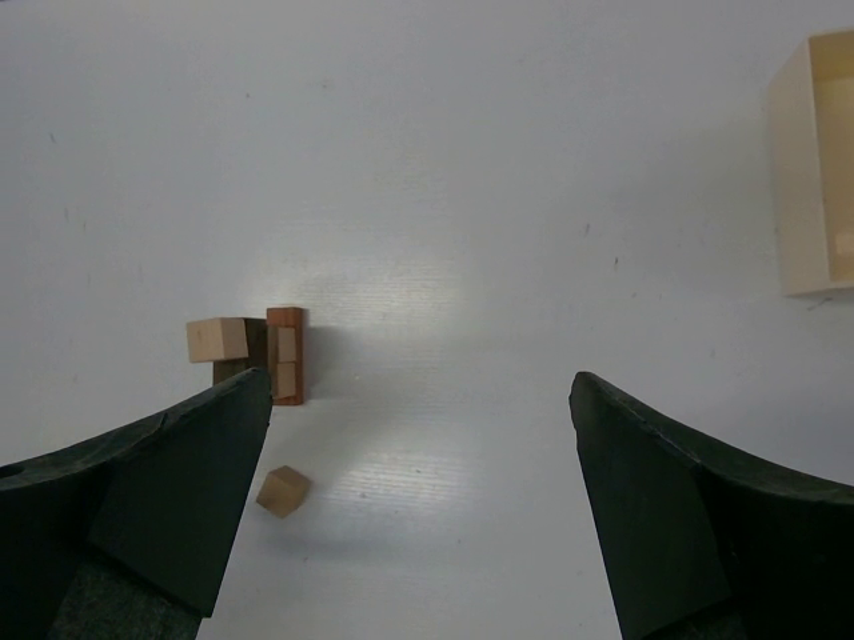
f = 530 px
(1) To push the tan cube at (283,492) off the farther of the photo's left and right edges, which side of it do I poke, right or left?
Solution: Left
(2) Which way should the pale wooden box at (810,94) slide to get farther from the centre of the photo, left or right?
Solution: Right
